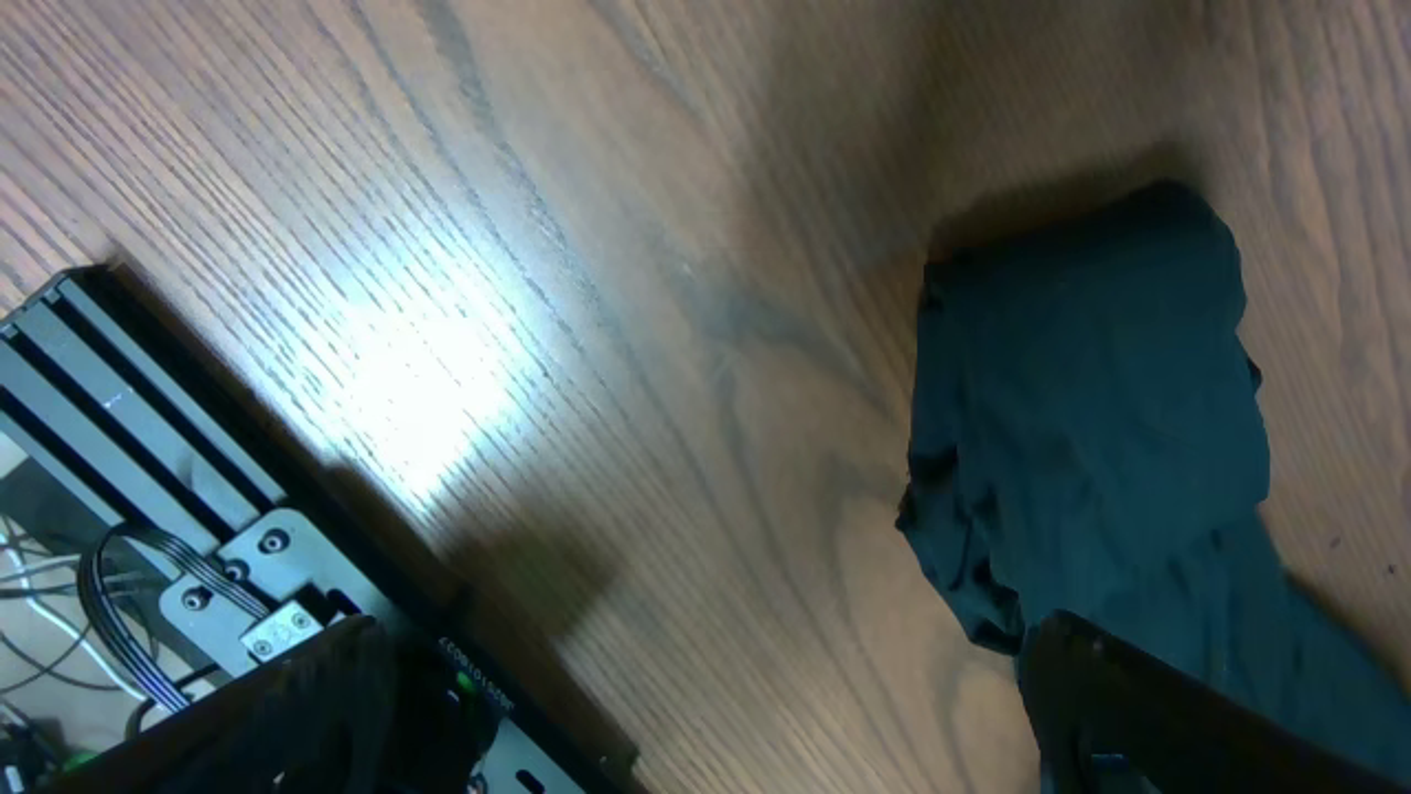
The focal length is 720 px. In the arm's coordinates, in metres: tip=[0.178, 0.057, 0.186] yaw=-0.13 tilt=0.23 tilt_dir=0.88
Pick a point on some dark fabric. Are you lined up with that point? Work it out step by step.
Dark fabric: at (1090, 455)
Going straight down, the gripper lands at: (648, 350)
Offset right in the picture ≈ 0.174 m
Offset up in the picture ≈ -0.039 m
Picture right, in the arm's axes = (cos(yaw), sin(yaw)) = (cos(-0.13), sin(-0.13)) = (0.992, -0.130)
Picture up, in the arm's axes = (-sin(yaw), cos(yaw)) = (0.130, 0.992)
Move = offset right × picture right + offset up × picture up = 0.174 × (0.992, -0.130) + (-0.039) × (0.130, 0.992) = (0.168, -0.061) m
Goal = tip + move = (0.178, 0.057) + (0.168, -0.061) = (0.346, -0.004) m
Length of the move = √(0.168² + (-0.061)²) = 0.179 m
Lined up (within 0.02 m)? 0.179 ≥ 0.02, so no
